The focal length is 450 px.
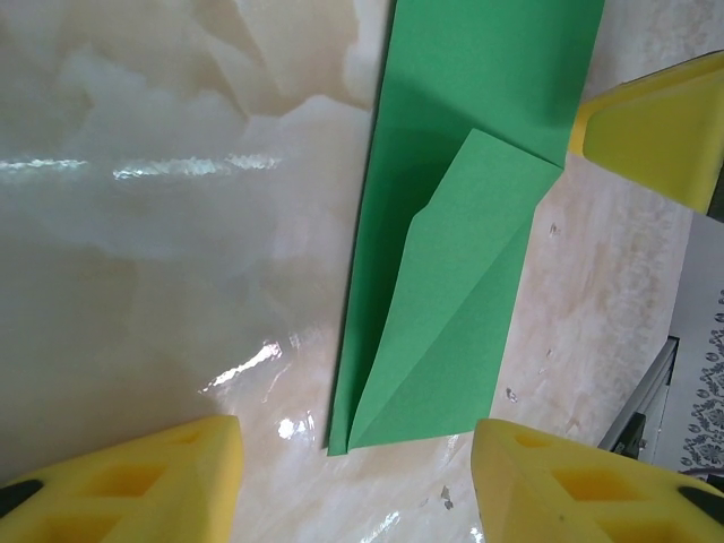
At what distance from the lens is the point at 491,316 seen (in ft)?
0.564

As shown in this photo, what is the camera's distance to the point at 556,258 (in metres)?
0.217

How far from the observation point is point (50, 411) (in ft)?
0.227

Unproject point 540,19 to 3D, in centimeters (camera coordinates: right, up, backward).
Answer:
(6.2, 8.5, -14.7)

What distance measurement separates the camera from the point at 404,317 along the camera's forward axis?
12.9cm

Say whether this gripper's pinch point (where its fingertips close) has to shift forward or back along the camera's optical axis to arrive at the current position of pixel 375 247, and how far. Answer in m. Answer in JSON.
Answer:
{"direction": "forward", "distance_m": 0.023}

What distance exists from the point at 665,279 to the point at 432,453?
43.5 cm

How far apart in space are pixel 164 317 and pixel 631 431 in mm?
531

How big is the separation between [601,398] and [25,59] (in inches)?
15.90

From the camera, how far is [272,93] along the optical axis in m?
0.086

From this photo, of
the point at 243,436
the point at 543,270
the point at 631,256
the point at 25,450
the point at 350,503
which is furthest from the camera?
the point at 631,256

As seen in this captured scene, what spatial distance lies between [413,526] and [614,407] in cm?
32.2

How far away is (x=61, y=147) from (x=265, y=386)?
61mm

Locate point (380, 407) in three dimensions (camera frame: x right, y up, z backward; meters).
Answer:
(0.008, -0.039, -0.131)

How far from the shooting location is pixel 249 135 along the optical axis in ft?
0.277

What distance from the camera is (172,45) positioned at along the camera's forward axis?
0.071 metres

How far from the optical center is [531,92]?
0.494ft

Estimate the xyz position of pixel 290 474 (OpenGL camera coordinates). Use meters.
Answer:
(-0.016, -0.050, -0.112)

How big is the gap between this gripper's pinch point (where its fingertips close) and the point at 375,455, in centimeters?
4.9

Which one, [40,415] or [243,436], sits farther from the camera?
[243,436]

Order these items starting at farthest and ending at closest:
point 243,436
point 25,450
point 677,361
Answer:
point 677,361 > point 243,436 > point 25,450

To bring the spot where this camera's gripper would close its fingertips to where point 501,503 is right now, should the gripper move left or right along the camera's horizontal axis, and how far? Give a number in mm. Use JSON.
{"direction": "right", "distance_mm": 25}

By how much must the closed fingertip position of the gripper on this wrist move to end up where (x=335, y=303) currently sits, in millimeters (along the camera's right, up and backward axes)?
(-6, 27, -17)

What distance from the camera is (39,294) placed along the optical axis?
0.213 feet

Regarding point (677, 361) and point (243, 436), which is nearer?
point (243, 436)

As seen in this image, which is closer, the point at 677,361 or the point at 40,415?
the point at 40,415
